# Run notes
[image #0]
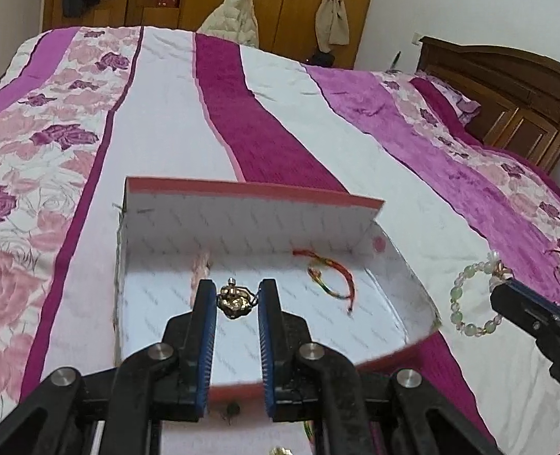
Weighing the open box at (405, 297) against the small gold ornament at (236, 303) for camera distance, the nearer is the small gold ornament.
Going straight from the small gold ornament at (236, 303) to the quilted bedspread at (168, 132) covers 19.4 inches.
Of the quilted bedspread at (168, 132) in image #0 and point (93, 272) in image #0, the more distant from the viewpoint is the quilted bedspread at (168, 132) in image #0.
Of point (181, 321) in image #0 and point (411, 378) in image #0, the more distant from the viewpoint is point (181, 321) in image #0.
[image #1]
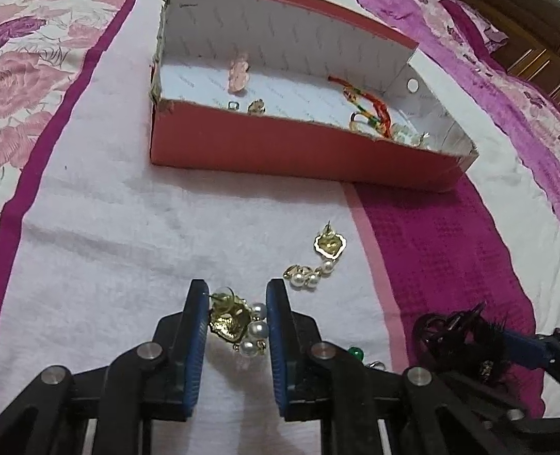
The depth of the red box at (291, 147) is 7.1 inches.
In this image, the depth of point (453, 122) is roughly 11.0 inches.
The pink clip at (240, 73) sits 9.6 inches from the camera.
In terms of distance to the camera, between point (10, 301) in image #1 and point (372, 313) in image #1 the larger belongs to point (372, 313) in image #1.
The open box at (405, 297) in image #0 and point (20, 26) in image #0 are 119.6 inches apart.
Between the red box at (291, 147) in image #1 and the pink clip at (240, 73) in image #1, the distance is 4.4 inches.
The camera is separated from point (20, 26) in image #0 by 60.0 inches.
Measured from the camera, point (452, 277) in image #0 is 15.8 inches away.
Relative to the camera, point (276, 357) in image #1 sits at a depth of 3.4 inches.
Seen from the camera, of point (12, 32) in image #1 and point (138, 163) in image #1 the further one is point (12, 32) in image #1.
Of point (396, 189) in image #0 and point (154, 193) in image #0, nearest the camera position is point (154, 193) in image #0.
